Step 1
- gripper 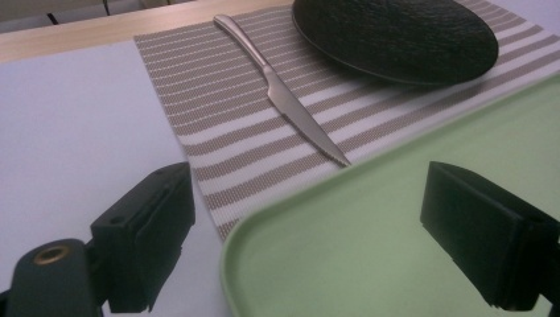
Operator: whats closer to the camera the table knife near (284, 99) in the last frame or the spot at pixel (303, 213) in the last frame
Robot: The table knife near (284, 99) in the last frame and the spot at pixel (303, 213) in the last frame differ in depth, and the closer of them is the spot at pixel (303, 213) in the last frame.
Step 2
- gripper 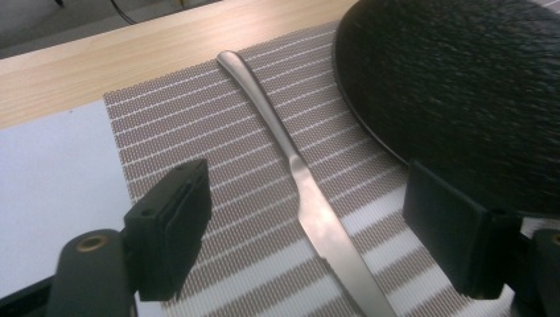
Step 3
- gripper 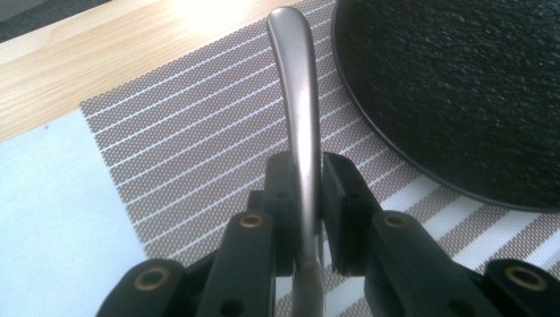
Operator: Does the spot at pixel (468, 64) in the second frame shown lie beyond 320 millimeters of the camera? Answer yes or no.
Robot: No
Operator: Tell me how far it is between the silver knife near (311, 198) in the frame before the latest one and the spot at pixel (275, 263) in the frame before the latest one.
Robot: Straight-line distance, the silver knife near (311, 198) in the frame before the latest one to the spot at pixel (275, 263) in the frame before the latest one: 42 millimeters.
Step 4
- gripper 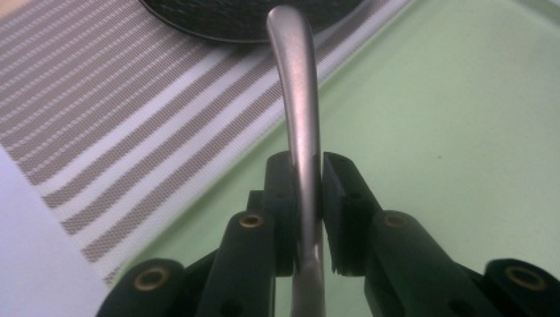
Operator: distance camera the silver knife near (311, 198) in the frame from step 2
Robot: From where the picture was taken, the silver knife near (311, 198) in the frame from step 2 is about 168 millimeters away.
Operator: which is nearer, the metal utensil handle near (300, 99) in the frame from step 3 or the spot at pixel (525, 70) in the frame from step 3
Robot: Of the metal utensil handle near (300, 99) in the frame from step 3 and the spot at pixel (525, 70) in the frame from step 3, the one in front from the camera's view is the metal utensil handle near (300, 99) in the frame from step 3.
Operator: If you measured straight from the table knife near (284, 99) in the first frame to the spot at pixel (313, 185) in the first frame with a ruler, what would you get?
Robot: The direct distance between the table knife near (284, 99) in the first frame and the spot at pixel (313, 185) in the first frame works out to 91 millimeters.
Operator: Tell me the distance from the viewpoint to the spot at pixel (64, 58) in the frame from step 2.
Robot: As far as I can tell, the spot at pixel (64, 58) in the frame from step 2 is 245 millimeters from the camera.
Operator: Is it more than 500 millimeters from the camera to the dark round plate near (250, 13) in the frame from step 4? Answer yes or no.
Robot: No
